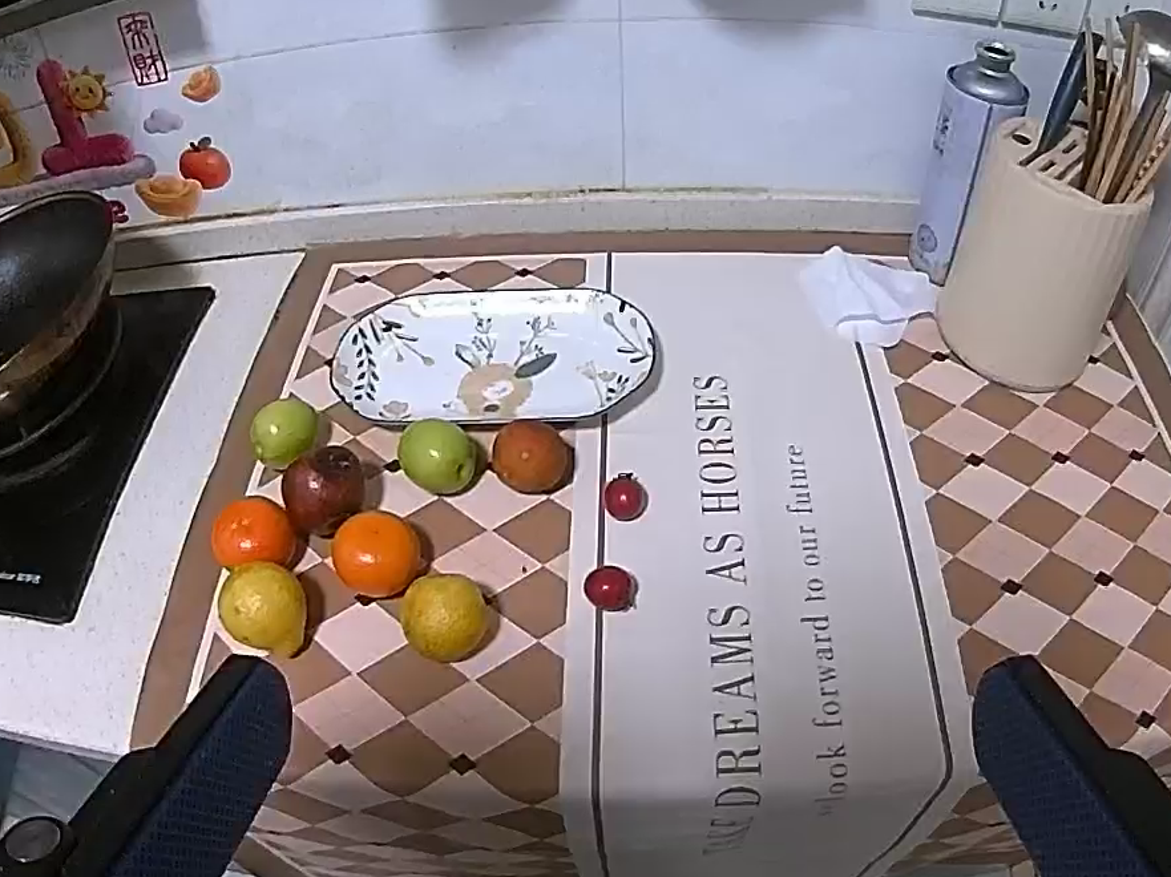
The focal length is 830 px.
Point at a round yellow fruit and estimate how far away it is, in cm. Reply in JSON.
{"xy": [440, 613], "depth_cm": 49.3}
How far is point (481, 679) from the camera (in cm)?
51.1
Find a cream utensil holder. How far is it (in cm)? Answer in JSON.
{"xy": [1038, 270], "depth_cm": 58.8}
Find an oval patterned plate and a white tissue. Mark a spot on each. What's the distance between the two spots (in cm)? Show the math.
Oval patterned plate: pixel (552, 355), depth ~ 69.6 cm
White tissue: pixel (869, 300), depth ~ 73.6 cm
Gap across the image ~ 29.3 cm
Depth gap = 73.6 - 69.6 = 4.0 cm
Total distance = sqrt(gap across the image**2 + depth gap**2) = sqrt(29.3**2 + 4.0**2) = 29.6 cm
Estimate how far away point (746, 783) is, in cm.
46.2
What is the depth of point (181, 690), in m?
0.495
